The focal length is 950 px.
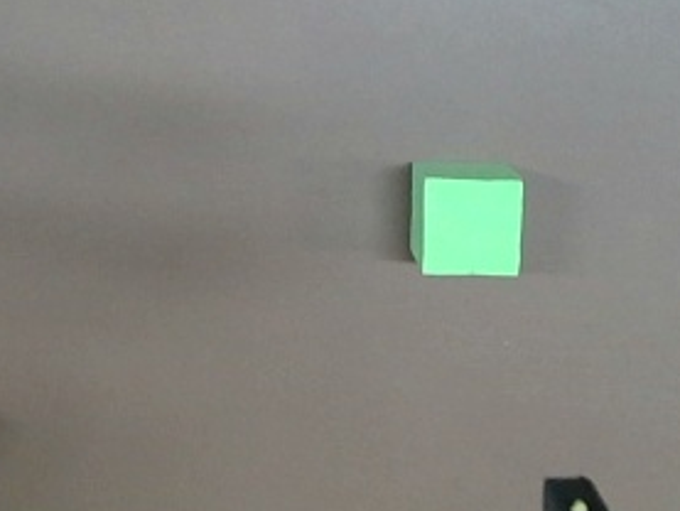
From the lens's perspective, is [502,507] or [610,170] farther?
[502,507]

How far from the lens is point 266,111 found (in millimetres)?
609

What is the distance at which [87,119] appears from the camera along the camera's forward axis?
0.61 meters

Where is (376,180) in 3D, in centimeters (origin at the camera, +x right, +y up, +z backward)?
(2.4, 5.0, -62.2)

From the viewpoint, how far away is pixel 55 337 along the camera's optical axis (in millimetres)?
652

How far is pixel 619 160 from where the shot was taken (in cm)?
61.9

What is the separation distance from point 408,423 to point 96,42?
1.083 ft

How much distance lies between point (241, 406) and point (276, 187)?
155mm

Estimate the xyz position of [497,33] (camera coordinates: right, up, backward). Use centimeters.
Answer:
(10.0, 14.2, -59.6)

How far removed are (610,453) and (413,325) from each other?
165 mm

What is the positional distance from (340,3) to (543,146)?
0.16 m

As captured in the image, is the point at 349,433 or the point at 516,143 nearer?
the point at 516,143

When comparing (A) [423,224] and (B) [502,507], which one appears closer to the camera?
(A) [423,224]

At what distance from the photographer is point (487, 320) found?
0.65 m

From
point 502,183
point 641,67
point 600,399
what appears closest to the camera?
point 502,183

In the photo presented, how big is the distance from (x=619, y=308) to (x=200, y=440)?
30.0cm

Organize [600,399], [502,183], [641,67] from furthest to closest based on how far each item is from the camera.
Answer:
[600,399] > [641,67] > [502,183]

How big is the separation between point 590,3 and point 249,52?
0.22 metres

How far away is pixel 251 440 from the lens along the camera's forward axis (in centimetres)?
67.3

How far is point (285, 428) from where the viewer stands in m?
0.67

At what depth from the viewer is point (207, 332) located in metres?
0.65

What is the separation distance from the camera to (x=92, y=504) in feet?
2.25

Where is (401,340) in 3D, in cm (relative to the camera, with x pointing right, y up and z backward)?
(4.1, -5.6, -65.3)
